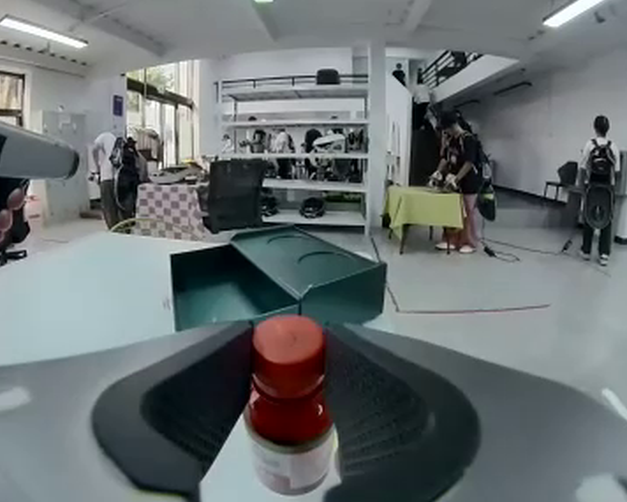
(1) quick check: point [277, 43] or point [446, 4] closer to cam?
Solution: Point [446, 4].
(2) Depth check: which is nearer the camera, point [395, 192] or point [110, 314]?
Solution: Point [110, 314].
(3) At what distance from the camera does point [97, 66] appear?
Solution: 3.38 meters.
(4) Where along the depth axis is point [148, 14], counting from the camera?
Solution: 2.21 meters.
